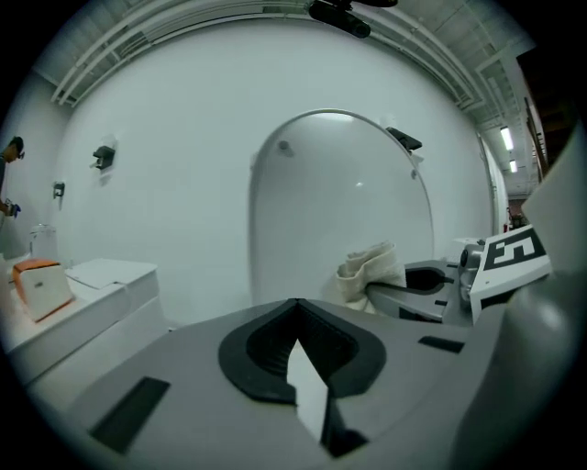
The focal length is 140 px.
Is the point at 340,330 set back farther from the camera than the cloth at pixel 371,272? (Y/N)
N

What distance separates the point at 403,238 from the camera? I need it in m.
approximately 0.24 m

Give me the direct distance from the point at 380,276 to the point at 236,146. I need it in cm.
approximately 66 cm

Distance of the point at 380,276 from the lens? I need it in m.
approximately 0.14 m

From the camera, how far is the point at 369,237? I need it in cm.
approximately 22 cm

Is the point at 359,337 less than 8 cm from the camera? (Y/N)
Y

